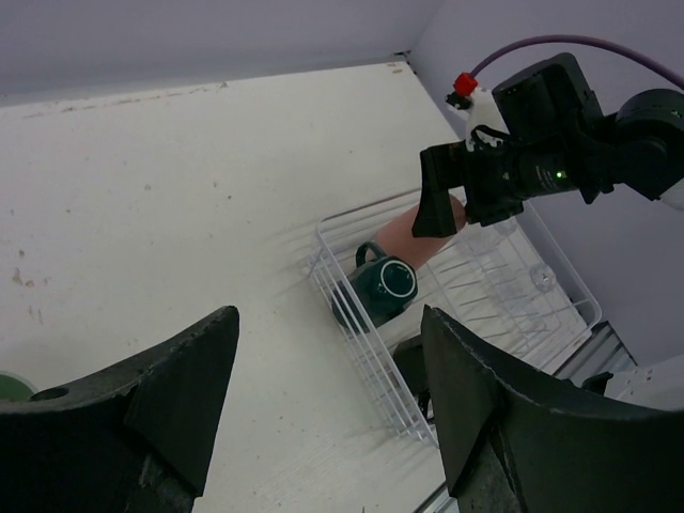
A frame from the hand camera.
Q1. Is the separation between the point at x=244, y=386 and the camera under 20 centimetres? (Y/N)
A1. N.

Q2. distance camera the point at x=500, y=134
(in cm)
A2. Roughly 43.1 centimetres from the viewpoint.

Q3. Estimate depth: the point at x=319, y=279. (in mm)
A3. About 612 millimetres from the camera.

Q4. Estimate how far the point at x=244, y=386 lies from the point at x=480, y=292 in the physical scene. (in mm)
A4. Approximately 439 millimetres.

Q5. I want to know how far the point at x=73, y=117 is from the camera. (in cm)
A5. Around 55.6 centimetres.

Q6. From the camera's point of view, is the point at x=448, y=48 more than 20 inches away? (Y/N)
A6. Y.

